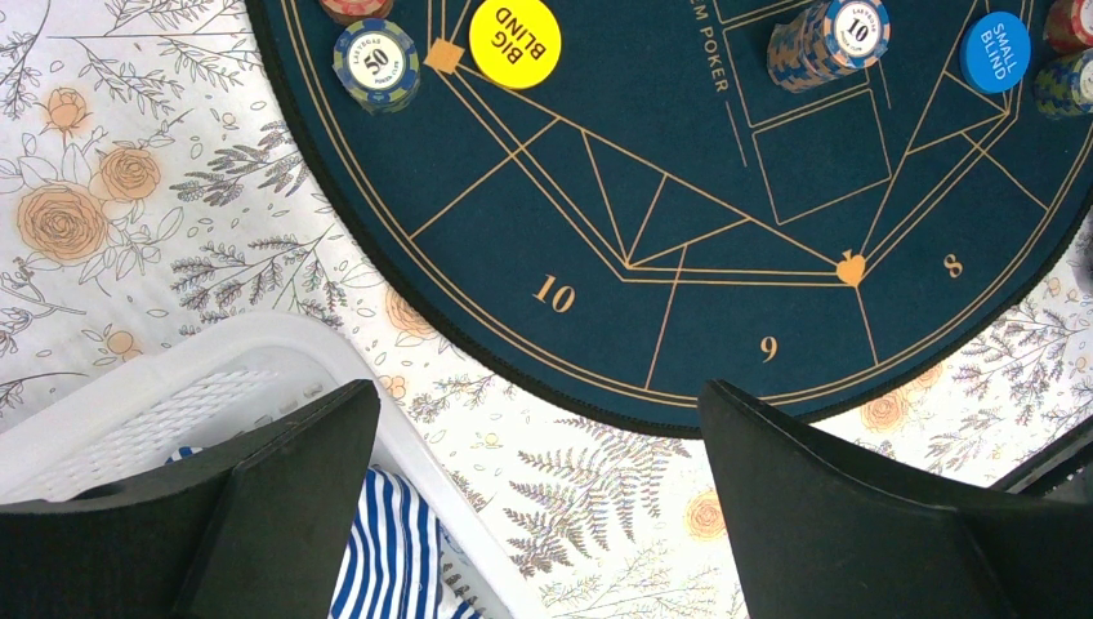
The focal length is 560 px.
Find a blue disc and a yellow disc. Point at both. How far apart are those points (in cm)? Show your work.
Blue disc: pixel (995, 48), depth ~ 36.0 cm
Yellow disc: pixel (521, 52), depth ~ 30.4 cm
Offset in the image plane ~ 31.0 cm
Depth offset = 36.0 - 30.4 = 5.6 cm
Straight-line distance = sqrt(offset in the image plane**2 + depth offset**2) = sqrt(31.0**2 + 5.6**2) = 31.5 cm
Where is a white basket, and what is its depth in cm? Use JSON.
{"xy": [187, 396], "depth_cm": 22.8}
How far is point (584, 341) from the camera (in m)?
0.336
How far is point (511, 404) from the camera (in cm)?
33.6
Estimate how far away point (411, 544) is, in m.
0.286
